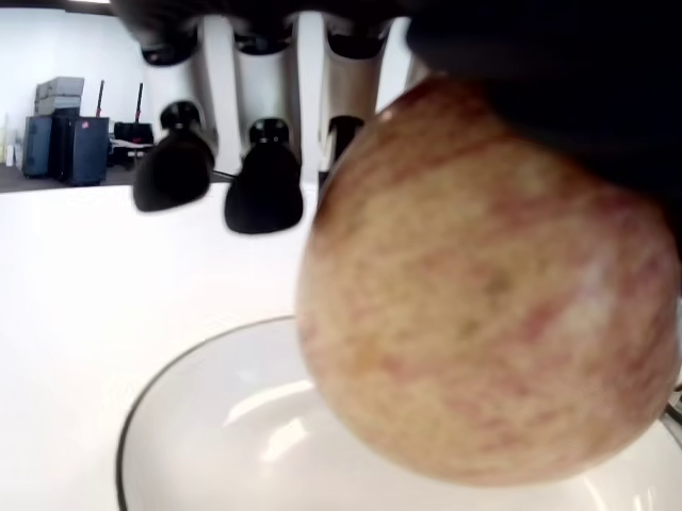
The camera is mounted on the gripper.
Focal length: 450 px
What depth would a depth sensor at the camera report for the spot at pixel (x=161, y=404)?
roughly 0.122m

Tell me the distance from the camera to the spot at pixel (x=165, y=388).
roughly 0.127m

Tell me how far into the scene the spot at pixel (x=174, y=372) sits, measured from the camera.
roughly 0.133m

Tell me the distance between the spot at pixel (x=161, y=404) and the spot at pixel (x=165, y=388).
roughly 0.006m

